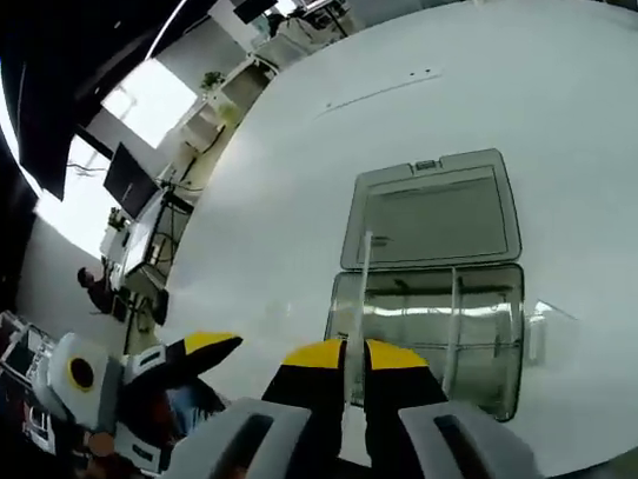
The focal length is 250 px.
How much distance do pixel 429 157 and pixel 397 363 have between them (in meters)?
0.271

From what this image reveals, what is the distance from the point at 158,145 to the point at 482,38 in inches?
195.86

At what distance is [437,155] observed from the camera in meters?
0.274

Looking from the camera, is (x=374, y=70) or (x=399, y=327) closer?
(x=399, y=327)

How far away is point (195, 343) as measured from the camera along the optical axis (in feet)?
0.560

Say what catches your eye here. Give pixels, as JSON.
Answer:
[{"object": "divider", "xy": [363, 285]}]

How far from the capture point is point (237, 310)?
0.375 metres

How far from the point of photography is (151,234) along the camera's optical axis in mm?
627

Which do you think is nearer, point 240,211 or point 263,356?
point 263,356

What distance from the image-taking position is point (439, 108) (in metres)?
0.305

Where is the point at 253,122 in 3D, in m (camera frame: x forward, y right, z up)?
(0.785, -0.238, 0.405)

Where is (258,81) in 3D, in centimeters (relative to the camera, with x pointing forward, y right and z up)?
(349.8, -109.8, 263.2)

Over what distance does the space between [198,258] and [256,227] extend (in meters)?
0.219

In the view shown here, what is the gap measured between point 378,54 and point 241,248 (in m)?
0.596

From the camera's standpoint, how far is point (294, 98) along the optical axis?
66.7 cm

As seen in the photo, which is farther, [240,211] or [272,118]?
[272,118]

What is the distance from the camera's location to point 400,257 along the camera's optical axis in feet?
0.709

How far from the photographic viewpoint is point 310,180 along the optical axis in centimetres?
40.7
